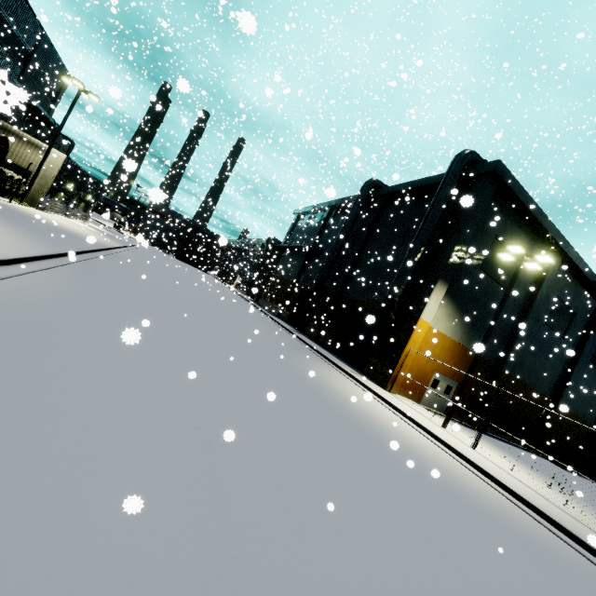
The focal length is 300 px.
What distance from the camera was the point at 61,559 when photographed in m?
2.20

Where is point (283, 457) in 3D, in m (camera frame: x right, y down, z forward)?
(-0.25, 2.76, 5.15)

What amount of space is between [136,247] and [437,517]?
42.1m

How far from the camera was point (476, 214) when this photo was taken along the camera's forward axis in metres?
18.8

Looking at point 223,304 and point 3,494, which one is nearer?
point 3,494

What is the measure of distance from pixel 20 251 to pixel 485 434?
29.3 meters

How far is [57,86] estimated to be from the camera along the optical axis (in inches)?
1369

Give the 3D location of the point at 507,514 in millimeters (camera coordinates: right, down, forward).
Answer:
(5610, 5784, 7961)

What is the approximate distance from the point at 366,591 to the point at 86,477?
3.19 metres

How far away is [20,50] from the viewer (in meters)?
27.1

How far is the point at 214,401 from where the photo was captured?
236 inches

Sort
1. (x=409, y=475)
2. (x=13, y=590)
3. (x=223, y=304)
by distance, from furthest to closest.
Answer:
(x=223, y=304), (x=409, y=475), (x=13, y=590)

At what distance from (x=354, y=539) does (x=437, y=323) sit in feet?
59.1

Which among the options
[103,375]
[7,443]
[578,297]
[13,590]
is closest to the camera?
[13,590]

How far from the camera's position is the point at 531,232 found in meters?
22.1

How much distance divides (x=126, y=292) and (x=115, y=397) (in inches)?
322

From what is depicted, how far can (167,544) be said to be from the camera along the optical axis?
270 cm

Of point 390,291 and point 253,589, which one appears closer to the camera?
point 253,589

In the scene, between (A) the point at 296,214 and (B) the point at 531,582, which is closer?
(B) the point at 531,582

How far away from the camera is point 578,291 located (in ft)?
85.8

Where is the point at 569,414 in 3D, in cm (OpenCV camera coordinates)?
(2676, 1152, 2938)

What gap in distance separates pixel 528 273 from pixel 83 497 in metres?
28.3

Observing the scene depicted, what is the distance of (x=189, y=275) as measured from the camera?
122 ft
